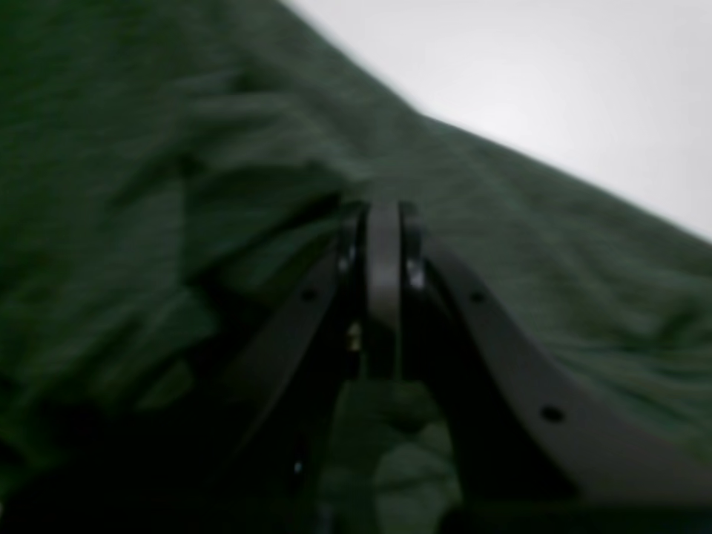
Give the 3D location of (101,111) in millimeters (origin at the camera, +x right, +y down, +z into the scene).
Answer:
(-77, -47, 130)

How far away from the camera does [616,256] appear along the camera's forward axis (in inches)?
4.95

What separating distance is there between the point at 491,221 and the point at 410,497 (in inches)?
3.84

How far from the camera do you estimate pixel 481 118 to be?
13.4cm

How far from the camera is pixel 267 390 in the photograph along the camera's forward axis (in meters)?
0.062

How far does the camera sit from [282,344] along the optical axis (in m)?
0.072

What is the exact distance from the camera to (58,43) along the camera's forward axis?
0.127 m

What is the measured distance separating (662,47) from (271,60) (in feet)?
0.415

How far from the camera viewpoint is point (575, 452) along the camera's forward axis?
0.050 meters

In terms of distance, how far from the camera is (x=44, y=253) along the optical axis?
13.5 centimetres

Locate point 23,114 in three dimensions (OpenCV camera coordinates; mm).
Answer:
(-101, -46, 131)

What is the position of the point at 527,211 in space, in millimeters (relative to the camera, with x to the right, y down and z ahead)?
(55, -18, 125)

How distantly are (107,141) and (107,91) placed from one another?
0.048 feet

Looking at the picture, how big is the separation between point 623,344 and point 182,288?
14.6cm

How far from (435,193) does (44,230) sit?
12.2cm

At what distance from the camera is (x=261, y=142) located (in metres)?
0.125

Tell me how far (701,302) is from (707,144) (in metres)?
0.055

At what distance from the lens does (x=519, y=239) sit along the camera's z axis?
124mm
